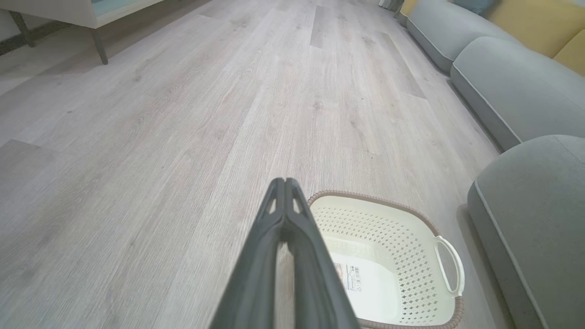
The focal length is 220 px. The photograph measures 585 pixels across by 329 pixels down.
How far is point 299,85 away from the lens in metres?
1.08

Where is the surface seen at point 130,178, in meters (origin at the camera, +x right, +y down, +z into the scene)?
(-0.419, 0.058, 0.573)

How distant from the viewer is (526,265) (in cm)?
46.7

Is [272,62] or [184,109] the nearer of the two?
[184,109]

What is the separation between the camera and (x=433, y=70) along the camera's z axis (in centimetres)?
170.5

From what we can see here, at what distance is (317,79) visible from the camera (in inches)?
45.87

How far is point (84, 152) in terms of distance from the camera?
0.59 meters

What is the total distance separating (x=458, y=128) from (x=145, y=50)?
159.7 cm

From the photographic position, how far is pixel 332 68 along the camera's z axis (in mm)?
1314

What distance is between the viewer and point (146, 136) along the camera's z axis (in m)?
0.68

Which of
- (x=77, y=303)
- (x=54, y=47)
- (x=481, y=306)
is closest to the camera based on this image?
(x=77, y=303)

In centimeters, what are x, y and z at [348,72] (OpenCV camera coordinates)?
(34.6, -50.0, 131.5)

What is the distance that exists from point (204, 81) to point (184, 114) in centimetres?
23.4

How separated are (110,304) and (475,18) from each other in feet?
8.55

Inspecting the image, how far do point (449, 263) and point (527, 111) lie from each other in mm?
1019

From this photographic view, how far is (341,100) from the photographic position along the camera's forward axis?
1071mm

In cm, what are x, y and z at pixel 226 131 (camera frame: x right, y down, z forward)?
(-21.9, -8.7, 76.0)

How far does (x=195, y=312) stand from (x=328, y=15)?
97.98 inches

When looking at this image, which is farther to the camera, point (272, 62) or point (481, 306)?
point (272, 62)

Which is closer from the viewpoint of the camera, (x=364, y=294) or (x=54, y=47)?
(x=364, y=294)

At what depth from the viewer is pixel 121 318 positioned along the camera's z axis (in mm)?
385

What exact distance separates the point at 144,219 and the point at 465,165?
46.09 inches

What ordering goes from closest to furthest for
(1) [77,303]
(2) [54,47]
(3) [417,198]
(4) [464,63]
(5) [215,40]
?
(1) [77,303] → (3) [417,198] → (2) [54,47] → (5) [215,40] → (4) [464,63]
